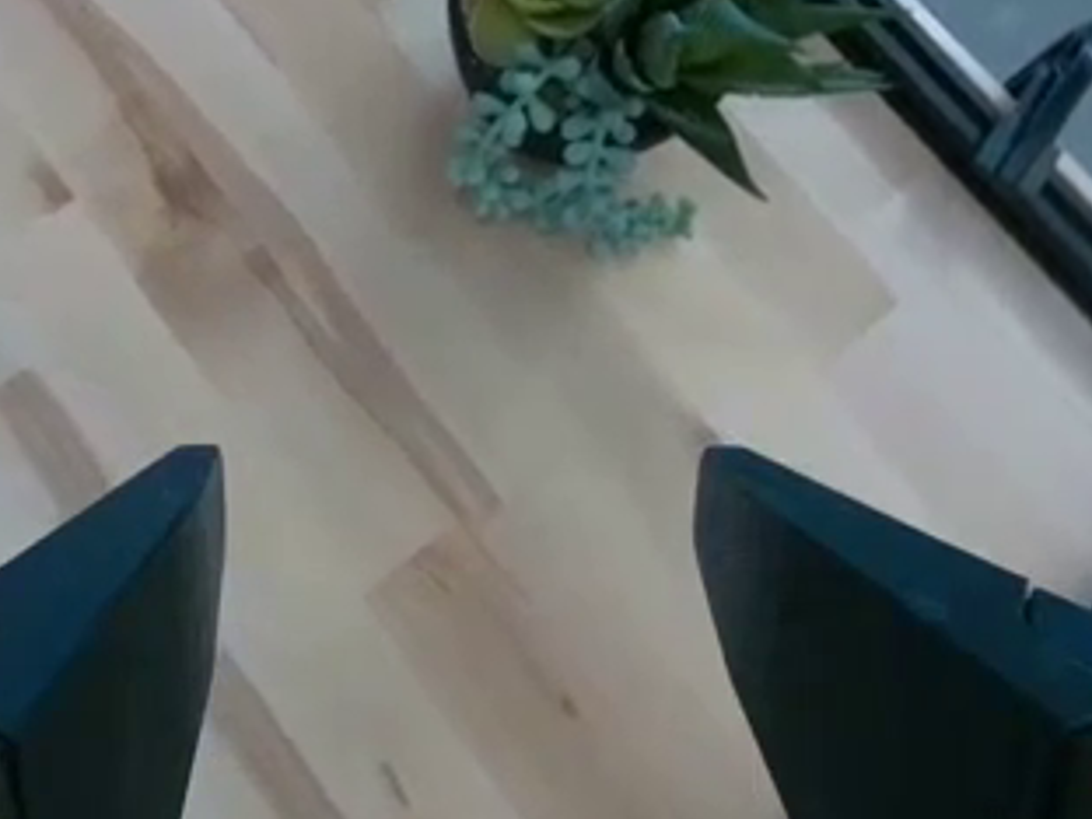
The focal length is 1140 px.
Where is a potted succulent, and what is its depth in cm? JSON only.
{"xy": [635, 19], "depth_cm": 35.1}
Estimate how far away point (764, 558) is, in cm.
9.2
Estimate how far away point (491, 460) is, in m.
0.389
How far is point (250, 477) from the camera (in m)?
0.382
